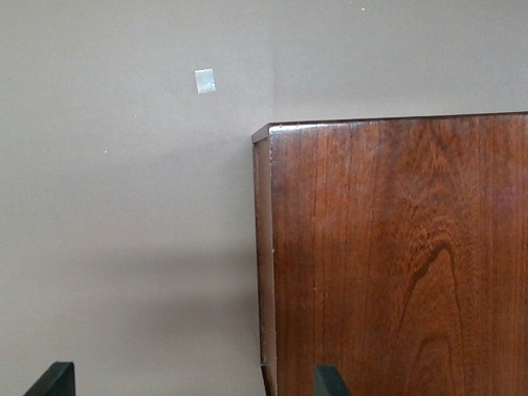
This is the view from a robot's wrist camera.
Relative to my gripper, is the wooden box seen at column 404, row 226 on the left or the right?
From what I can see, right.
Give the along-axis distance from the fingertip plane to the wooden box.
20.3 cm from the fingertips.
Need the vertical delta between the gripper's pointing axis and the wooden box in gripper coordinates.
Looks like 3.9 cm up.
